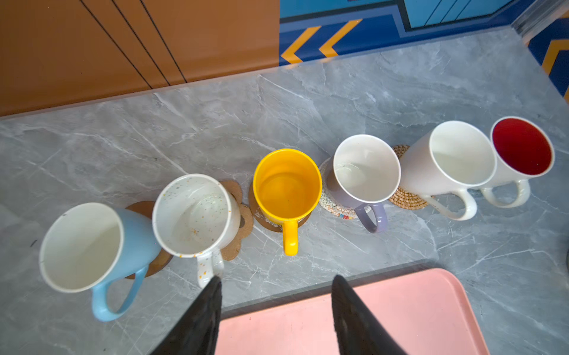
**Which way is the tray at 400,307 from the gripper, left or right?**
right

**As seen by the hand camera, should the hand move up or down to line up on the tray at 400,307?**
down

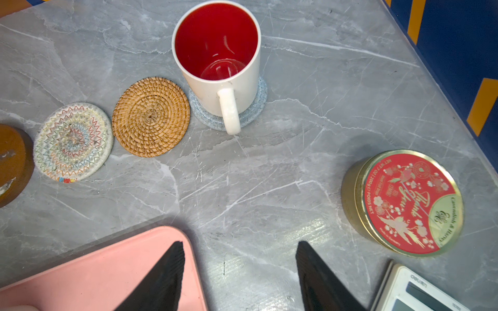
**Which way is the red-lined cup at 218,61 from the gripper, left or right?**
left

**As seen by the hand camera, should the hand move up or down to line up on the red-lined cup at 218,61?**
up

